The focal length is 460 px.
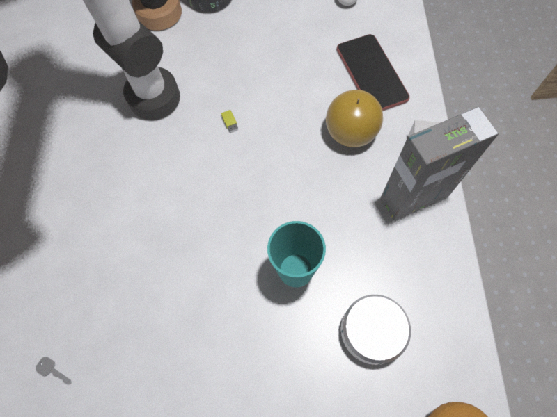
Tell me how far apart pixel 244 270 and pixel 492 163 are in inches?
42.51

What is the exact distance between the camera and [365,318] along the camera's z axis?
57.4 cm

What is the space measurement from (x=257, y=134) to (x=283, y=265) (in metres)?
0.217

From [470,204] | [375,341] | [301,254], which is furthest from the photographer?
[470,204]

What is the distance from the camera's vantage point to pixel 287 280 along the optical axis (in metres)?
0.571

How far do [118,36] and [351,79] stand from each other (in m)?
0.367

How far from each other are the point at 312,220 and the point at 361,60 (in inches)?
11.54

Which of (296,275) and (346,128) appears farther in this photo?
(346,128)

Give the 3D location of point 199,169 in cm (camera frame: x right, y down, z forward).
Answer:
(-12.1, -6.0, 69.9)

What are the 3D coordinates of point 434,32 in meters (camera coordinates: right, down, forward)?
(0.550, -0.624, 1.615)

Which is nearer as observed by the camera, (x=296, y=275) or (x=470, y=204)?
(x=296, y=275)

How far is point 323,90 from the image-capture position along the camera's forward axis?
0.745 meters

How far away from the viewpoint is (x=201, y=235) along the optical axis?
658mm

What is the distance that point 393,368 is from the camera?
22.99 inches

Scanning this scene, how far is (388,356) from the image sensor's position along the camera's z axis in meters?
0.556

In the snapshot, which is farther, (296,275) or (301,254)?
(301,254)

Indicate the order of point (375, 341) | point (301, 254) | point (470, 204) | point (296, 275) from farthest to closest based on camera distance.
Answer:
point (470, 204), point (301, 254), point (375, 341), point (296, 275)

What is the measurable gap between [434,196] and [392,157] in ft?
0.322

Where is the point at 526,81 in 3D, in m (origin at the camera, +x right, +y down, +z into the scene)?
(0.830, -0.425, 1.526)

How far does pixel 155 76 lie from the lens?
0.677m

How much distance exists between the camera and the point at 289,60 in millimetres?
770

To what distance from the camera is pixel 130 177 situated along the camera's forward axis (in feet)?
2.286

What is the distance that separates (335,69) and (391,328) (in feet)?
1.411
